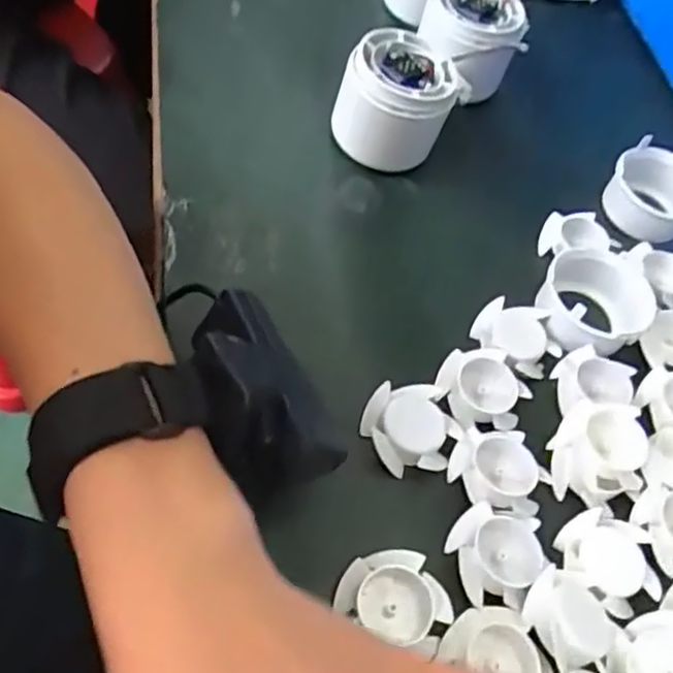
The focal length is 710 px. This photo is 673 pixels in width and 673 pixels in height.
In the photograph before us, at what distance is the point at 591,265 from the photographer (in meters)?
0.362

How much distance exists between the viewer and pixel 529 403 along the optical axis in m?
0.320

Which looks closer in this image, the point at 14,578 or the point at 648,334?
the point at 648,334

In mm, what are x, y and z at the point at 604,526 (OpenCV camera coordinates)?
(111, 79, 293)

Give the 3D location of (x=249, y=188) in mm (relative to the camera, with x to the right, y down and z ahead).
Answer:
(-53, -90, 430)

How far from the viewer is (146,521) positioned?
0.193 meters

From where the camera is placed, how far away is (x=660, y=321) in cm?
36.0

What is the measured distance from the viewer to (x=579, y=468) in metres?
0.302

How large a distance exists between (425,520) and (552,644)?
6.5 cm

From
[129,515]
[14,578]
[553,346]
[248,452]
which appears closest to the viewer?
[129,515]

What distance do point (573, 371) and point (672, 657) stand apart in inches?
4.90

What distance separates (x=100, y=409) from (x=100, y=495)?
0.026 m

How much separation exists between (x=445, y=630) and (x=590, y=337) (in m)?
0.155

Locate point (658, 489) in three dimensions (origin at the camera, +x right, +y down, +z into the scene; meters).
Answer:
(0.139, 0.066, 0.307)

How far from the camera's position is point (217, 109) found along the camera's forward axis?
1.496 feet

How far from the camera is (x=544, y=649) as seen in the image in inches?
10.21

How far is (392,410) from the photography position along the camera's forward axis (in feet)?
0.976

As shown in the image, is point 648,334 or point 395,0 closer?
point 648,334

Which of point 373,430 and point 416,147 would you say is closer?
point 373,430

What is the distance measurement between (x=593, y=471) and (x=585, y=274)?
11.4cm

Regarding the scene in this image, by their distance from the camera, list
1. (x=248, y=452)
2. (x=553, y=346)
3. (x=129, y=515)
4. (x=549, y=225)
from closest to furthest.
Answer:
(x=129, y=515), (x=248, y=452), (x=553, y=346), (x=549, y=225)

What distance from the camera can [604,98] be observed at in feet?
1.769

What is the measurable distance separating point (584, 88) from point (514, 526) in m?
0.379
